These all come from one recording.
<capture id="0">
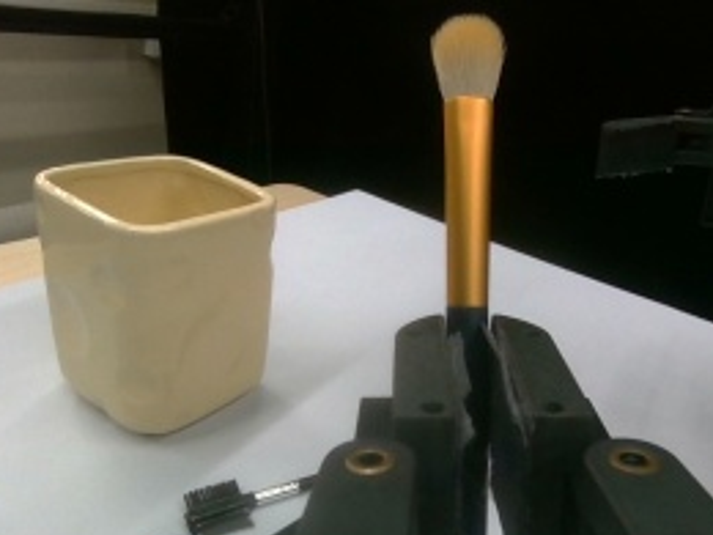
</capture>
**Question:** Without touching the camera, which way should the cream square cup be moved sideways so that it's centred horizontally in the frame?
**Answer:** right

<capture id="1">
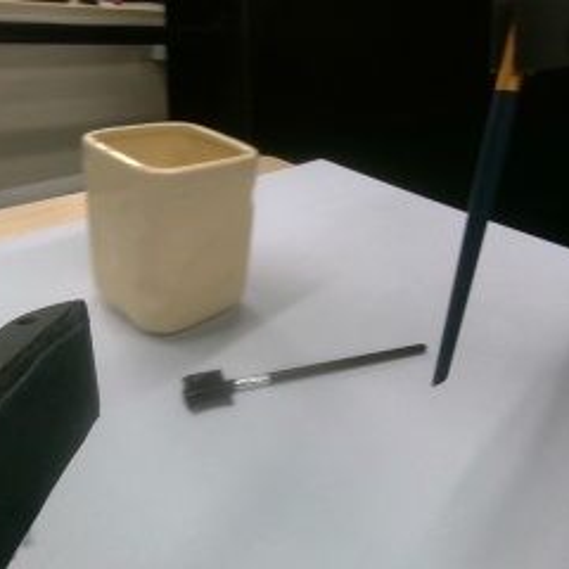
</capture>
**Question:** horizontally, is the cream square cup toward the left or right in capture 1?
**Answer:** left

